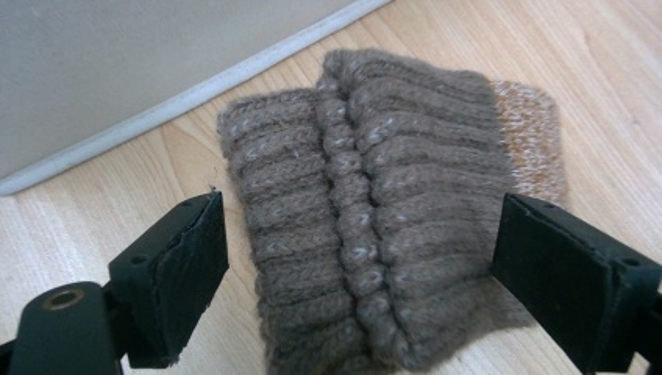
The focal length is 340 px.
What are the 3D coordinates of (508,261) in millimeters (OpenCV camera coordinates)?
(48, 20, 91)

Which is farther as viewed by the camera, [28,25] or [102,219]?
[102,219]

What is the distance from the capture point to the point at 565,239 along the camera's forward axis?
72 mm

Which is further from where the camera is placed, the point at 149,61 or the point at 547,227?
the point at 149,61

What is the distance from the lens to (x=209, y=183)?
0.541 feet

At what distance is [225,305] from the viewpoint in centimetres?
15.3

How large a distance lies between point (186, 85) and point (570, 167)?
203mm

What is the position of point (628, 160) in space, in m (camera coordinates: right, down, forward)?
(0.164, -0.015, 0.185)

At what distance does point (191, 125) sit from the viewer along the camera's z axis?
17.0 centimetres

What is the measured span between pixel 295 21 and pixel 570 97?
158mm

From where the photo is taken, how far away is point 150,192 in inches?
6.38

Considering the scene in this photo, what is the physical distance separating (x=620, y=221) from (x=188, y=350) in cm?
22.4

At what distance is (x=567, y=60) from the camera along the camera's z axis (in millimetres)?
195

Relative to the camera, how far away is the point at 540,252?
0.259 feet

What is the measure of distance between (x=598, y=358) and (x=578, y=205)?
5.52 inches

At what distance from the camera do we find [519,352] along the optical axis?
0.525 feet

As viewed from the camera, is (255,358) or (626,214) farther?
(626,214)

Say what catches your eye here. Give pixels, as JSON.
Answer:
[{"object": "brown knit socks", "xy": [383, 211]}]
